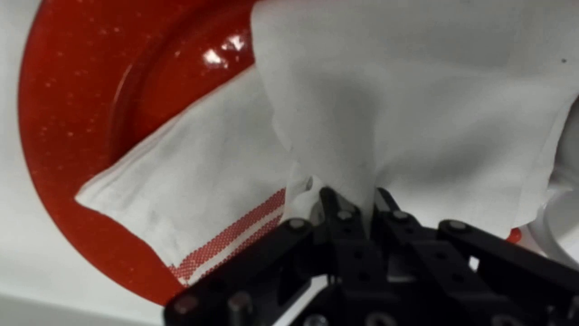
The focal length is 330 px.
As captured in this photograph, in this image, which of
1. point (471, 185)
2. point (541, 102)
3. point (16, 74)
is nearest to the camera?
point (16, 74)

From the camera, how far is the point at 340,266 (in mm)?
95

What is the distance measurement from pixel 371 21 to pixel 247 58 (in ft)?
0.192

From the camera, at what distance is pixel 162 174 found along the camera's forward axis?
0.588 ft

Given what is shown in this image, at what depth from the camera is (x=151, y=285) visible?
0.218 m

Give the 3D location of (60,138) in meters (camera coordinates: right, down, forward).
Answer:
(-0.102, -0.011, 0.148)

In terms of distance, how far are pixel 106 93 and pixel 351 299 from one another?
0.128 metres

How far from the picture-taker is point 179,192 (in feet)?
0.608

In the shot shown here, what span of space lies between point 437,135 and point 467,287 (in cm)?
10.4

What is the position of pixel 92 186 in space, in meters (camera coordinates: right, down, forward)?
(-0.100, 0.011, 0.167)

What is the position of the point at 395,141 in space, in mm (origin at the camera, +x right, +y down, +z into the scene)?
(54, -12, 171)

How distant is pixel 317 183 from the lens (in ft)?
0.548

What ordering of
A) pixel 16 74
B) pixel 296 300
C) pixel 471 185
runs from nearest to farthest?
pixel 296 300
pixel 16 74
pixel 471 185

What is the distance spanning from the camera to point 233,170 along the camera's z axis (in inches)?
7.23

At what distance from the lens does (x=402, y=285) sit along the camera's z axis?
3.77 inches

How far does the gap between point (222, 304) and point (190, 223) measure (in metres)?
0.115

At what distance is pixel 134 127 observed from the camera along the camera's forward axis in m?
0.165

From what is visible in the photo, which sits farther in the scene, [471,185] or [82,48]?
[471,185]

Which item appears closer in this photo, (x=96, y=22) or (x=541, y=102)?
(x=96, y=22)

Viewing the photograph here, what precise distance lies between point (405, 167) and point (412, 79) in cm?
4.7

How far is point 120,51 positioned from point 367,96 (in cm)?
11.0

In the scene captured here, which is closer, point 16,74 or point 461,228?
point 461,228

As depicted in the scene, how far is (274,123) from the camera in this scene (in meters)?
0.169
